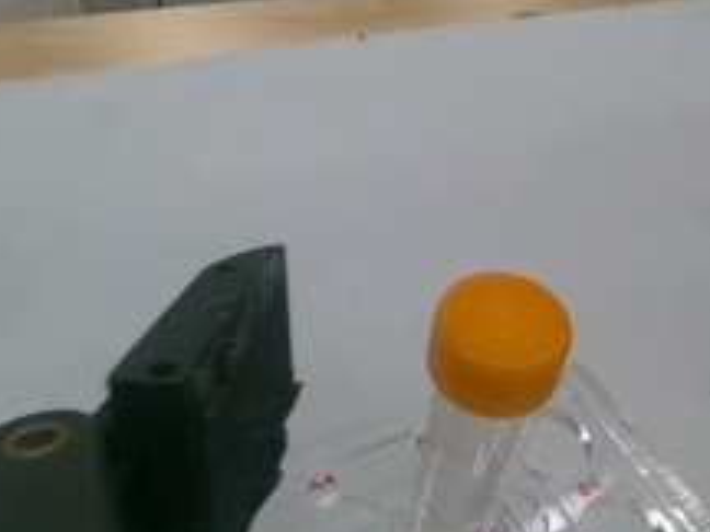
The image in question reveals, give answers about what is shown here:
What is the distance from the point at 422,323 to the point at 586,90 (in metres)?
0.209

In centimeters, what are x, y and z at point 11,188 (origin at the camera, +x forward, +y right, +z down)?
(30.5, -13.8, -3.1)

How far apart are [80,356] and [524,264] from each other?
169mm

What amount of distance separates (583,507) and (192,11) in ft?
1.373

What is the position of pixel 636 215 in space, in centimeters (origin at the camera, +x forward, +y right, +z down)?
(32.0, 13.0, -2.4)

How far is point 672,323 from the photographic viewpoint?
0.272m

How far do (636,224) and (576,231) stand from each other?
3.1 cm

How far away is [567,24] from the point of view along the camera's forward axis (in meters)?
0.454

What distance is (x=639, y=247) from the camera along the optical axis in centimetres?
30.3

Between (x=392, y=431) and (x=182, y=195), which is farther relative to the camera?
(x=182, y=195)

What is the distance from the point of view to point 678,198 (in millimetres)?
331

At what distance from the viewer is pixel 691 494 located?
8.60 inches

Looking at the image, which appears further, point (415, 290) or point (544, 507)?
point (415, 290)

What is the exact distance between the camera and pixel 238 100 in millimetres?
363

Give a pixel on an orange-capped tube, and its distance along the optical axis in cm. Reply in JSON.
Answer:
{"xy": [474, 448], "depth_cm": 11.4}

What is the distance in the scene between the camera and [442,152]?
1.128 feet

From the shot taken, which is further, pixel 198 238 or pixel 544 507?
pixel 198 238

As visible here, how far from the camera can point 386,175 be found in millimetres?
328
